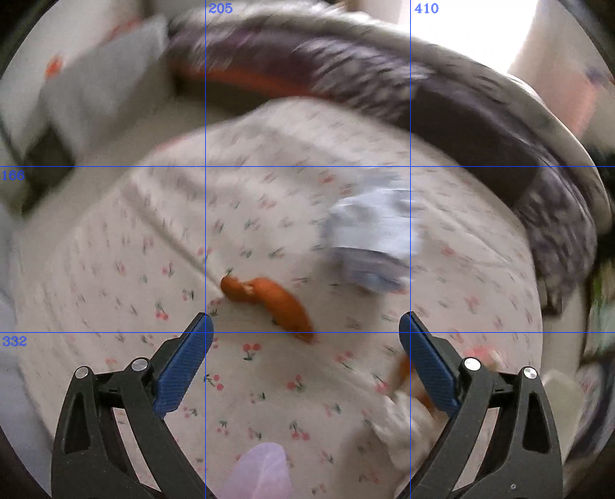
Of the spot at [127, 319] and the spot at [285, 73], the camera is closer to the spot at [127, 319].
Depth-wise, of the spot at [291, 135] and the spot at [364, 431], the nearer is the spot at [364, 431].
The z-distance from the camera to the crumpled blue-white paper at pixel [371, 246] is six inches.
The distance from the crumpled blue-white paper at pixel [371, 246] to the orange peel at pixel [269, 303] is three inches.
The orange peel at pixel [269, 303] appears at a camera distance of seven inches.
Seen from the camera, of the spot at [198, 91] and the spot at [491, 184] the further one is the spot at [198, 91].
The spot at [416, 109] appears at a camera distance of thirteen inches.
